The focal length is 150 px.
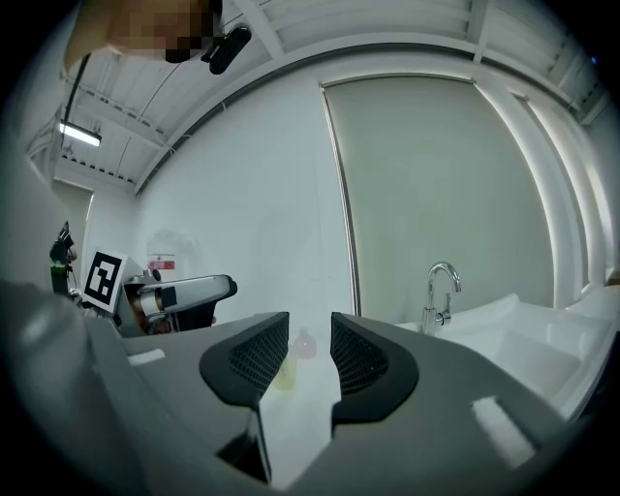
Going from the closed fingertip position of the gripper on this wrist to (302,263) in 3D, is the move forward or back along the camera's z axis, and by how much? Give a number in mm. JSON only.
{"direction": "forward", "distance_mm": 492}

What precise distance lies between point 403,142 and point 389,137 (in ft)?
0.293

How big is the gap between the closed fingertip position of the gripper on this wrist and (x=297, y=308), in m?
0.517

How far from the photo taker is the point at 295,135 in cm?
73.0

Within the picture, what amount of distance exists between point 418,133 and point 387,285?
936 millimetres

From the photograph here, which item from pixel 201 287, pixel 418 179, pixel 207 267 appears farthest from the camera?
pixel 207 267

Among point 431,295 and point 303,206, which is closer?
point 431,295

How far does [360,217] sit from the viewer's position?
27.10 inches

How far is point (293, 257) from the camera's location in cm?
61.6

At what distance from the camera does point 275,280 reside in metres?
0.626

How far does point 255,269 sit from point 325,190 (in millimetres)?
491

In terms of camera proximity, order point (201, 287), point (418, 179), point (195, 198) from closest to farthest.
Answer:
point (201, 287) < point (418, 179) < point (195, 198)

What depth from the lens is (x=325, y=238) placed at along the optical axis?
0.585m

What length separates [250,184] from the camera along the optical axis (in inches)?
30.27

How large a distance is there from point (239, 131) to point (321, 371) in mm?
1569

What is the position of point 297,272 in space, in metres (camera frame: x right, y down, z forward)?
(-0.058, 0.113, 0.599)

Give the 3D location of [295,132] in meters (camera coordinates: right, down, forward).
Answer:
(-0.093, -0.667, 0.734)

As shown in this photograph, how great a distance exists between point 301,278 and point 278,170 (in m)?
0.569

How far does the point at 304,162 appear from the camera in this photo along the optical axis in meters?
0.676

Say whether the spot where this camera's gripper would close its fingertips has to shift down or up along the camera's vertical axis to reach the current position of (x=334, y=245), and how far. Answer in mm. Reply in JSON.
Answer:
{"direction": "up", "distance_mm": 53}

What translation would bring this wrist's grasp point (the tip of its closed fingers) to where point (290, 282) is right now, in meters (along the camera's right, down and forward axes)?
(-0.085, 0.103, 0.497)

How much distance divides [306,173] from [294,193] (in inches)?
4.40

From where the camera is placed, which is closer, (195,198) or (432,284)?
(432,284)

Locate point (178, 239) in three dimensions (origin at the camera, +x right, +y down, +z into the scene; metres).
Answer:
(-1.047, -0.045, 0.919)

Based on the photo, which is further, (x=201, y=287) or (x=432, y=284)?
(x=432, y=284)

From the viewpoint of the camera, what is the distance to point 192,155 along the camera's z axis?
1178mm

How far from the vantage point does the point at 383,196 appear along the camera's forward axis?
673 mm
